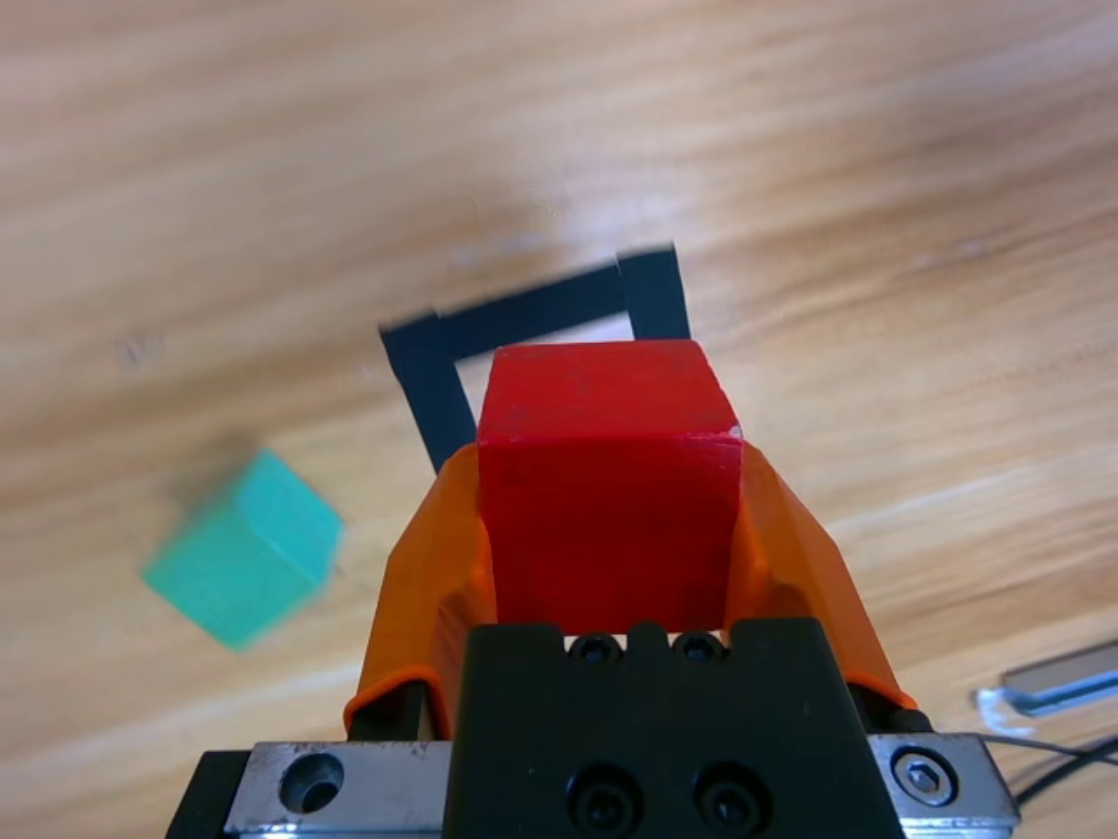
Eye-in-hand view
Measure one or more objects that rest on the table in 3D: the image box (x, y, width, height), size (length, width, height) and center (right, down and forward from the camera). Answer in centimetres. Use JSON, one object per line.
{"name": "teal cube", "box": [143, 451, 199, 197], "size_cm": [4.3, 4.2, 4.1], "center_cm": [-10.3, 4.0, 23.0]}

